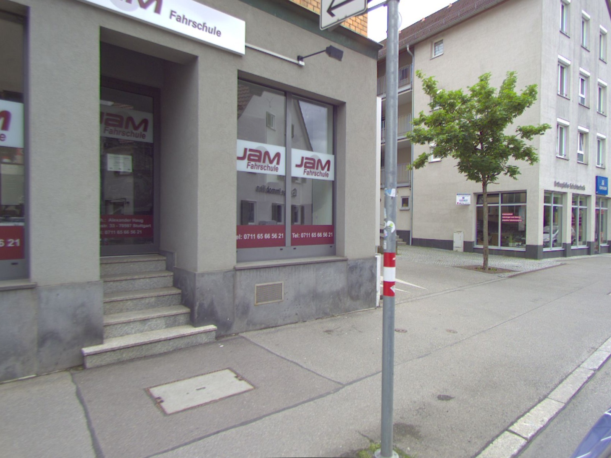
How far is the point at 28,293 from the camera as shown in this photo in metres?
3.42

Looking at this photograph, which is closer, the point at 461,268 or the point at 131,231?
the point at 131,231

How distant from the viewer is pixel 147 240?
534 cm

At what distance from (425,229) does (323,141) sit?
15583 millimetres

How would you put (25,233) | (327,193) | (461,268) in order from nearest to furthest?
(25,233) → (327,193) → (461,268)

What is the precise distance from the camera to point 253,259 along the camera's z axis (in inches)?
203

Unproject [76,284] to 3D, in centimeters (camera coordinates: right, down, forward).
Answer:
(-220, 51, 369)

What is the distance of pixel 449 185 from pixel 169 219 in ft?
55.7

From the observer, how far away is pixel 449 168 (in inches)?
759

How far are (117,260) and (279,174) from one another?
7.88 ft

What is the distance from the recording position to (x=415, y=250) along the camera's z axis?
17769mm

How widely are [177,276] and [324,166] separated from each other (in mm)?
2729

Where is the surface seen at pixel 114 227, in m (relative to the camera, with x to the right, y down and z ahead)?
(-2.53, -0.03, 5.08)

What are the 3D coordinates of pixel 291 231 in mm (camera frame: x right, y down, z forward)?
(-201, 32, 5636)

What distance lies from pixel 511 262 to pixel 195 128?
13069 millimetres

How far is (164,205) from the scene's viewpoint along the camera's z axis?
539 cm

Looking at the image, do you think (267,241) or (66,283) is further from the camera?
(267,241)

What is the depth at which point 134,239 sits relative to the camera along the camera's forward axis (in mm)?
5208

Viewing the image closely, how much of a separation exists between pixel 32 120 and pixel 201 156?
161cm

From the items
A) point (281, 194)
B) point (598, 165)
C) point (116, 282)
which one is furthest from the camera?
point (598, 165)

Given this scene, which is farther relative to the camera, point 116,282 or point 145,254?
point 145,254

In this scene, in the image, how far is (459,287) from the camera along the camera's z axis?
868 centimetres

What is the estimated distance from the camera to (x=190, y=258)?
4.67 m
